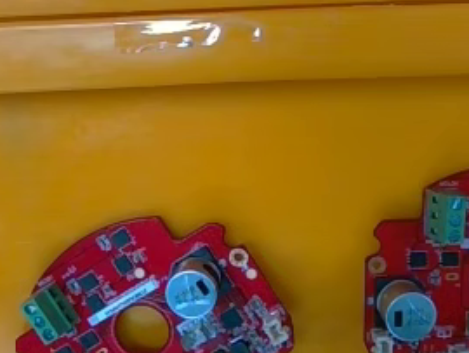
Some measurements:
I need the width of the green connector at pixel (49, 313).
1.4cm.

